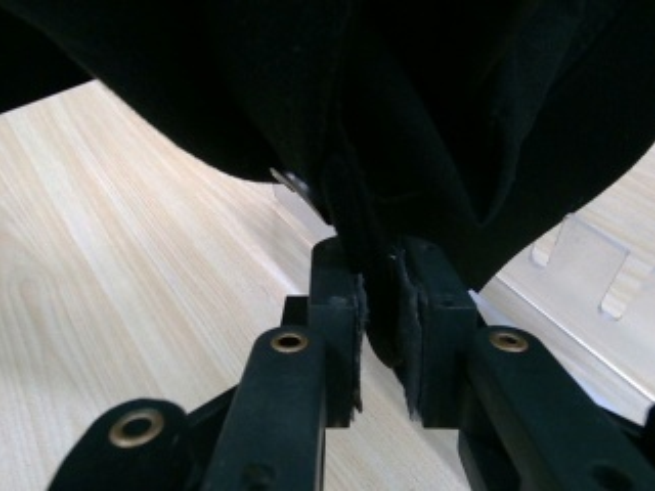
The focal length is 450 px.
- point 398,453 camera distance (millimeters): 196
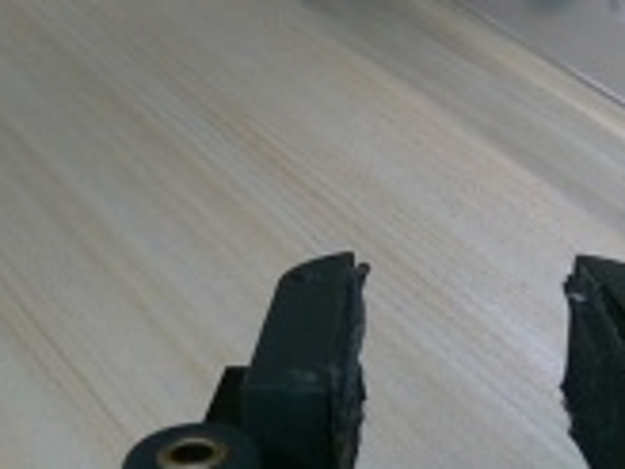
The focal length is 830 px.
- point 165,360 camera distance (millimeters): 185
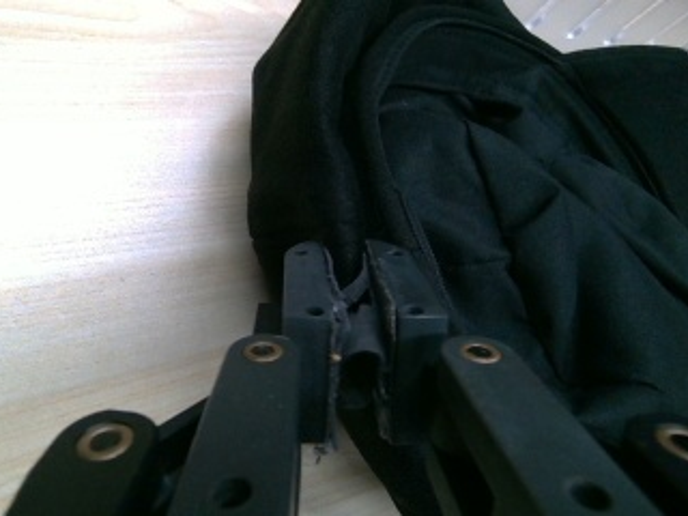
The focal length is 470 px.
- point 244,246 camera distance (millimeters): 156
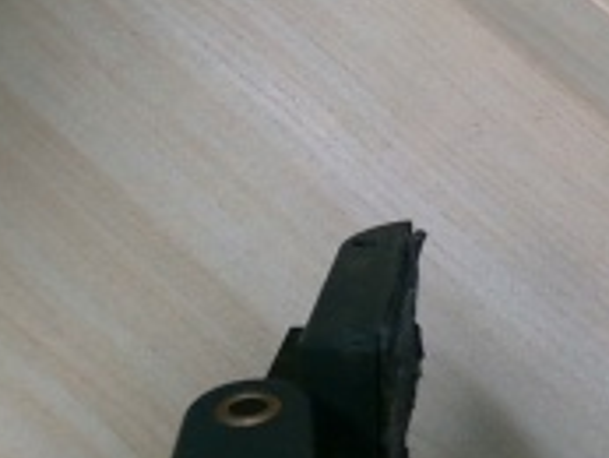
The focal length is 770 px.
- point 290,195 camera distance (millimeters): 145
